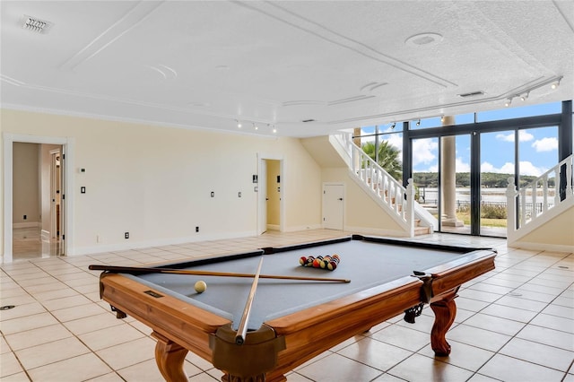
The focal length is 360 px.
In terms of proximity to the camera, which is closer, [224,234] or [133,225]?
[133,225]

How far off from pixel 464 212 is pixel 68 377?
9.28 metres

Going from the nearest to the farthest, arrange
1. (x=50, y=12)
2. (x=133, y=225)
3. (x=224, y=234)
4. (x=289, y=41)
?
1. (x=50, y=12)
2. (x=289, y=41)
3. (x=133, y=225)
4. (x=224, y=234)

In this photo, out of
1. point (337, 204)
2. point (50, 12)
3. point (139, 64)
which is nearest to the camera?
point (50, 12)

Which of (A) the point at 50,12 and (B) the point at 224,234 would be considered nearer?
(A) the point at 50,12

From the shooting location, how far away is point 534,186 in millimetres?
7488

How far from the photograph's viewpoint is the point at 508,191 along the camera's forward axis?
778 cm

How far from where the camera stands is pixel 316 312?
1.45 metres

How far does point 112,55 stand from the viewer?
375 cm

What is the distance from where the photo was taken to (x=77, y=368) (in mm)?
2561

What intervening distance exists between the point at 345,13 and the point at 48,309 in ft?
13.4

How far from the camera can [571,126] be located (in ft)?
25.3

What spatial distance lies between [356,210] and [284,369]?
8.99 meters

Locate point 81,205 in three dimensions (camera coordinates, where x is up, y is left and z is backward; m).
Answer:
(-0.28, 3.85, -6.71)

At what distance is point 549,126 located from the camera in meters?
8.02

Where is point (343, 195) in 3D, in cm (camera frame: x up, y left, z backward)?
(-14, -163, -1042)

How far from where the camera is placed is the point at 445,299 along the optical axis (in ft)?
8.91

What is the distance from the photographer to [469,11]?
2.90 metres

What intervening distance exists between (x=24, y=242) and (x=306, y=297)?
8.57 metres

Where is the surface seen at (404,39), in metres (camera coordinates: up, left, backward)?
(1.44, -1.12, -3.42)

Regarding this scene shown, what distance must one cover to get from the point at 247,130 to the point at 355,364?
22.5 feet

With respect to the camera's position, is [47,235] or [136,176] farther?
[47,235]

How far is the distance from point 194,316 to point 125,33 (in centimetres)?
284
